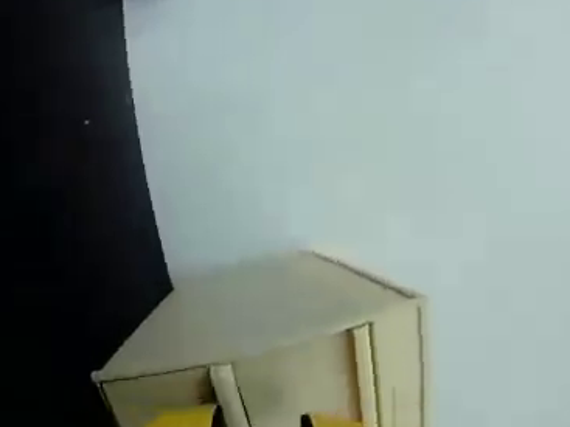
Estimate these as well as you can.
[request] Where along the depth axis is the point at 112,112, counting from the camera? Use cm.
[reply] 21.7
[request] Estimate depth: the point at 367,213. Use cm.
[reply] 29.8
[request] How far away does the point at 497,236 sit from the point where this was shot? Use cm.
[reply] 31.9
[request] Work out whether the point at 423,413 or the point at 536,334 is the more distant one.
[reply] point at 536,334
[request] how far away is the point at 547,205 from the camera in this shot
Use cm.
[reply] 33.3
[request] How far off is the point at 418,243 from whoever took this picture? Use cm.
[reply] 30.5
[request] Measure the straight-line distance from the point at 423,413 to the point at 547,205. Use cm.
[reply] 37.0
